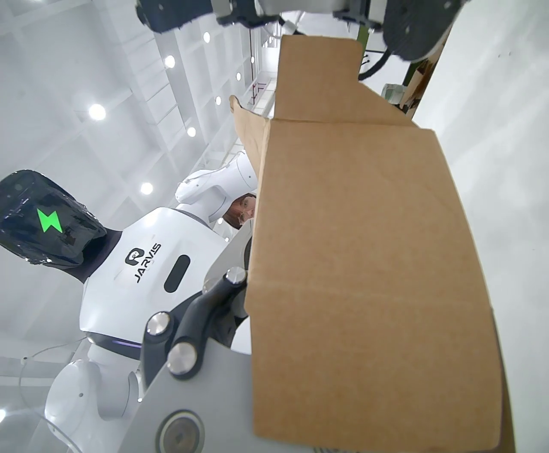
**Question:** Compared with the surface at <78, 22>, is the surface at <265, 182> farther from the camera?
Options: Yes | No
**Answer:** No

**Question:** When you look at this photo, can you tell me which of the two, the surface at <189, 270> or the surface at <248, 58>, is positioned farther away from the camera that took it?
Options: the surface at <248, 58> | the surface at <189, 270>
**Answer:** the surface at <248, 58>

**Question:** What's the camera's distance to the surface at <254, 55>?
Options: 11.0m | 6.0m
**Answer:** 6.0m

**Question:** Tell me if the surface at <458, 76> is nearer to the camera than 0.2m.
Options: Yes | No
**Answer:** No

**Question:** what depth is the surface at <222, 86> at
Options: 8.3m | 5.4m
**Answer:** 5.4m

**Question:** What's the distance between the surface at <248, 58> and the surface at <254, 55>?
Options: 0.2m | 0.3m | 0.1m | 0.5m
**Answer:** 0.2m

